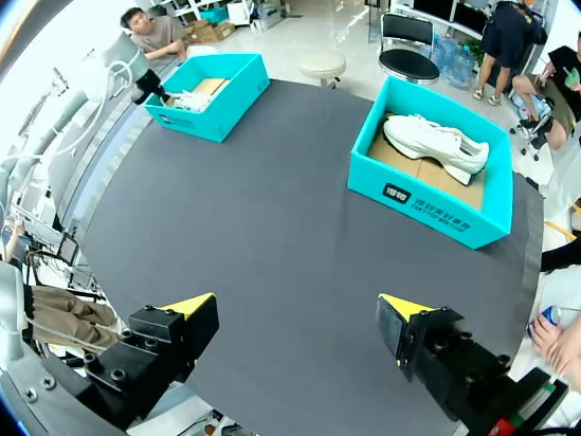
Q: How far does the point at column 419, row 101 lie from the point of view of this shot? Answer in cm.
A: 46.0 cm
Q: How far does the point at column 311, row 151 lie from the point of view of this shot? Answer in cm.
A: 56.6 cm
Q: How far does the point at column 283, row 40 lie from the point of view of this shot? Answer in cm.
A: 212.6 cm
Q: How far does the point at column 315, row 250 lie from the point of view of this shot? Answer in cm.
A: 48.2 cm
